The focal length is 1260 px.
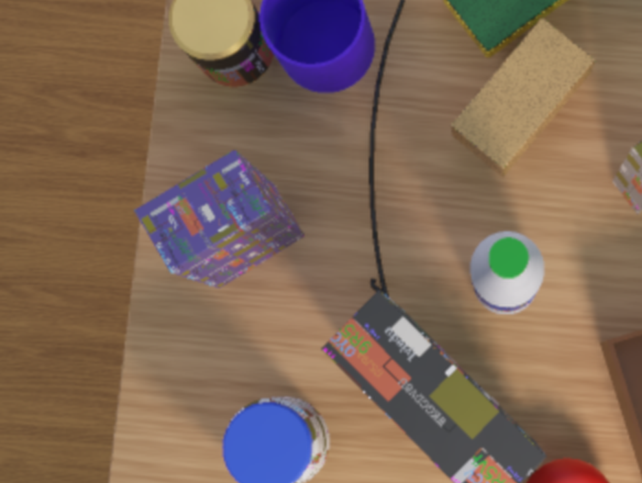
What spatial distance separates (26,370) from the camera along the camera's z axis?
216.9cm

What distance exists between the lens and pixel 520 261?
918mm

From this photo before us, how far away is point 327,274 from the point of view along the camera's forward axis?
3.839 ft

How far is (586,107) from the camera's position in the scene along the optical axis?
115.4 cm

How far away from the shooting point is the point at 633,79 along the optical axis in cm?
115.1

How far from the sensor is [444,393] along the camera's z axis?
0.929m

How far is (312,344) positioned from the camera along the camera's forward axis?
45.86 inches

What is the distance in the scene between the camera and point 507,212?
115.4cm
